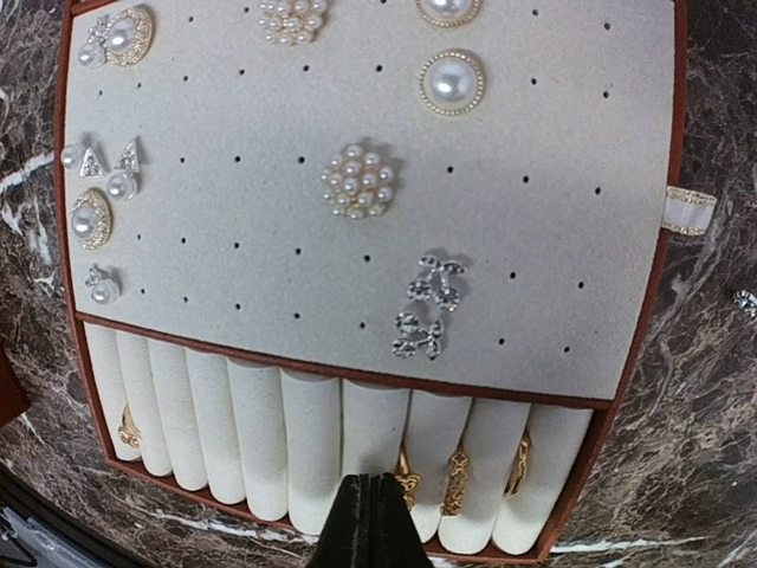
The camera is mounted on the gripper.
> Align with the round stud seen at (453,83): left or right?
Right, I think.
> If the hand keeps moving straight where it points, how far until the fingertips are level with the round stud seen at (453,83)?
Around 1.1 centimeters forward.
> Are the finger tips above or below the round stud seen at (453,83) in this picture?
The finger tips appear below the round stud seen at (453,83) in the picture.
